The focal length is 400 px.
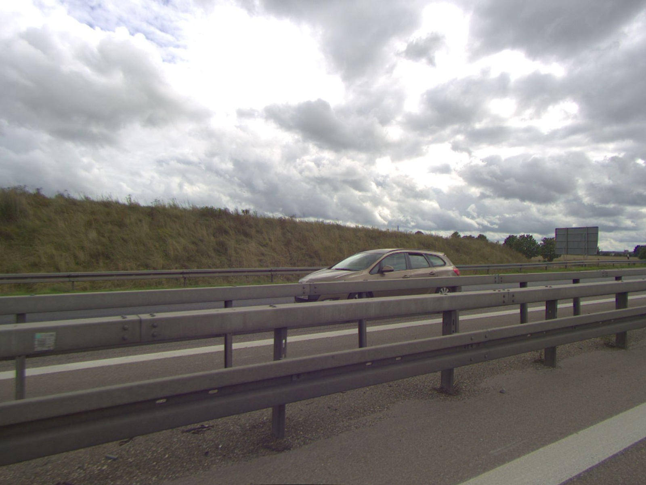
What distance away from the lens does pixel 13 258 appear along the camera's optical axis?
19.7m

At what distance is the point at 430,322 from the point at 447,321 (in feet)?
1.28

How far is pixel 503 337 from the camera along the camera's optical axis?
438 cm

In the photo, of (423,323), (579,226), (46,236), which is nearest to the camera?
(423,323)

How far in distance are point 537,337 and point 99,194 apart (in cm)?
2963

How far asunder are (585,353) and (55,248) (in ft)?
79.7

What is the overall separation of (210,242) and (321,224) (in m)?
12.7

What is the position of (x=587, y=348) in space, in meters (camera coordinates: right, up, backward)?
(3.93, -1.52, -6.15)

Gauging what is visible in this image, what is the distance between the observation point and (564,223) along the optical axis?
147ft

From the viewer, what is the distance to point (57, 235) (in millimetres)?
22445

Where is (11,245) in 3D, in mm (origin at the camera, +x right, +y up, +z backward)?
(-16606, -180, -20261)

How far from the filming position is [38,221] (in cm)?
2299

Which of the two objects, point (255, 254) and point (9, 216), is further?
point (255, 254)

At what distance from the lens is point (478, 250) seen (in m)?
50.3

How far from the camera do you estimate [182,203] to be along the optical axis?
101 ft

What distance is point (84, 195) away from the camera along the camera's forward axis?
28.1 m

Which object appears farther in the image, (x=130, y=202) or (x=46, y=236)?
(x=130, y=202)

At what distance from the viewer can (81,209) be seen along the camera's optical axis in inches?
996

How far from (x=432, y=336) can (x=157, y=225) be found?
24677 mm

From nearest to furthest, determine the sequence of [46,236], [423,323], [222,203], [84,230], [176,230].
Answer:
[423,323] < [46,236] < [84,230] < [176,230] < [222,203]

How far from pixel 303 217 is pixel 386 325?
30.7 meters

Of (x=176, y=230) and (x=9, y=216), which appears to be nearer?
(x=9, y=216)

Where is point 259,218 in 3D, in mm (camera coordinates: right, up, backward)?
(-5473, 1971, -33733)
